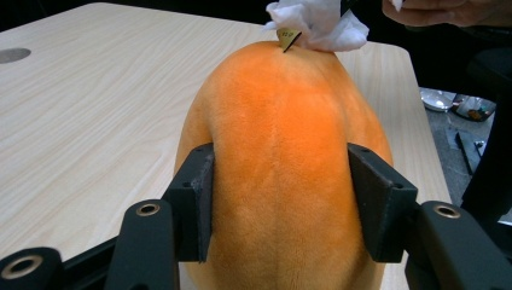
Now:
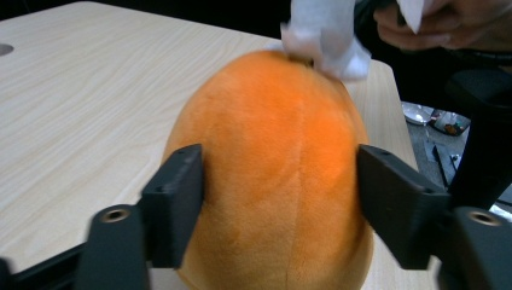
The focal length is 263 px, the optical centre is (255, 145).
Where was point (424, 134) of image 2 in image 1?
[445, 121]
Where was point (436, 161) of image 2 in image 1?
[459, 148]
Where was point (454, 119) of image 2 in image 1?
[478, 103]
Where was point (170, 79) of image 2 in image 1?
[180, 74]
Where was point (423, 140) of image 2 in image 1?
[444, 127]
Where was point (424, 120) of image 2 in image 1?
[445, 106]
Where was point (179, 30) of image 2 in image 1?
[188, 25]
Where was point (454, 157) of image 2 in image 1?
[479, 144]
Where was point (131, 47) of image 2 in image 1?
[141, 44]
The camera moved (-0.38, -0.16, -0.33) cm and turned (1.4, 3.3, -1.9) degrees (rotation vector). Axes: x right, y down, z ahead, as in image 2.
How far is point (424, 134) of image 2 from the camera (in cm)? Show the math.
In image 1: (445, 121)
Lens distortion: small
Corrected for the turn = (445, 121) rotated by (-1.4, -3.3, 1.9) degrees = (423, 134)
Parallax in x = 423 − 424 = -1 px, too small to triangulate
Depth by eye ≈ 145.3 cm
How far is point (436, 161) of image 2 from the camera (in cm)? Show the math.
In image 1: (459, 148)
Lens distortion: small
Corrected for the turn = (459, 148) rotated by (-1.4, -3.3, 1.9) degrees = (436, 160)
Parallax in y = 160 − 161 = -1 px, too small to triangulate
Depth by eye ≈ 129.3 cm
